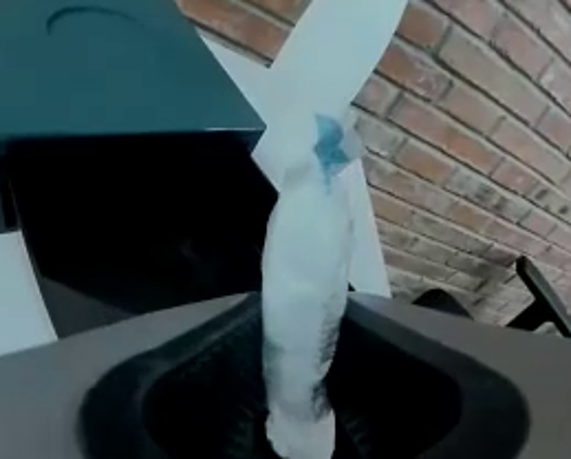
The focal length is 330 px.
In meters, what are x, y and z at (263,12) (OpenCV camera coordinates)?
(-0.029, -0.271, 0.358)

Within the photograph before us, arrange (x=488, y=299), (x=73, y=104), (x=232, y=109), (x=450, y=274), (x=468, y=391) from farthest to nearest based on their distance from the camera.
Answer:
1. (x=488, y=299)
2. (x=450, y=274)
3. (x=232, y=109)
4. (x=73, y=104)
5. (x=468, y=391)

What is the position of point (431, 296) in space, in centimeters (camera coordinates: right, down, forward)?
(34.3, 17.1, 78.1)

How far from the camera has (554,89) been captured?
16.39 inches

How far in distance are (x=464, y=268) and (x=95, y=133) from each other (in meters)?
0.836

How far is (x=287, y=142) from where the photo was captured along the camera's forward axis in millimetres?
328

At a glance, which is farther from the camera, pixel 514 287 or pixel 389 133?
pixel 514 287

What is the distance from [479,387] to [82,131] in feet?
0.511

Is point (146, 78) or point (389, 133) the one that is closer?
point (146, 78)

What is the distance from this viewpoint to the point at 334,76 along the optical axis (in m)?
0.290

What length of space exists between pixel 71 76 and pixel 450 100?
0.488m

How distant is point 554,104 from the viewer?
437 mm

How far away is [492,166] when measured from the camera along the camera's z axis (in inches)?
21.21

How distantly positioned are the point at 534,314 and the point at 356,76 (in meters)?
0.748

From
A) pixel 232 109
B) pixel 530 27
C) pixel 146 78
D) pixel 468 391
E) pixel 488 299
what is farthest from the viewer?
pixel 488 299

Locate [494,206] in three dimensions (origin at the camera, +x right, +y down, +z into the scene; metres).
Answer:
(0.421, -0.029, 0.614)

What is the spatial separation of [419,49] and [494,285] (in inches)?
28.41

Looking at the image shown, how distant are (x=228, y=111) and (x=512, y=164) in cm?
57.0

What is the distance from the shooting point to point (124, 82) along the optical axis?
0.155 m

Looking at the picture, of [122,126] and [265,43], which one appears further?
[265,43]

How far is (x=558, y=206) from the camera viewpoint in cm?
61.8

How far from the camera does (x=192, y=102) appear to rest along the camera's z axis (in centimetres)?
17.4

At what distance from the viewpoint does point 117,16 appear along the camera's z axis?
0.617ft
